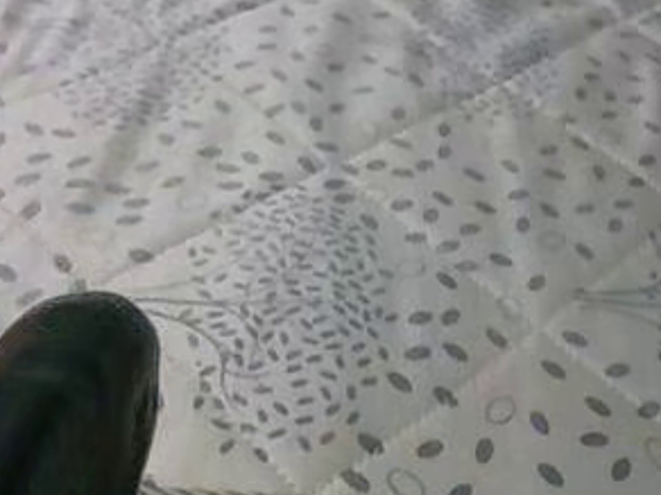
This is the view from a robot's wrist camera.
camera-to-spot at pixel 637,186 minus camera-to-spot at pixel 336,355?
(A) 6 centimetres
(B) 8 centimetres
(C) 4 centimetres
(D) 3 centimetres
B
what's the real distance the spot at pixel 637,186 to the spot at pixel 655,132
(A) 8 centimetres
(B) 16 centimetres
(C) 2 centimetres
(D) 4 centimetres
D
whether the spot at pixel 288,358 is farther from the viewer than the spot at pixel 284,75
(A) No
(B) Yes
A
Would the spot at pixel 655,132 be more than 18 centimetres from the camera in this shot?
(A) No
(B) Yes
B
Can you tell how far the spot at pixel 496,154 is from the camera?
(A) 36 centimetres
(B) 61 centimetres
A
Find the depth of the spot at pixel 383,114.
(A) 37 centimetres
(B) 22 centimetres
A
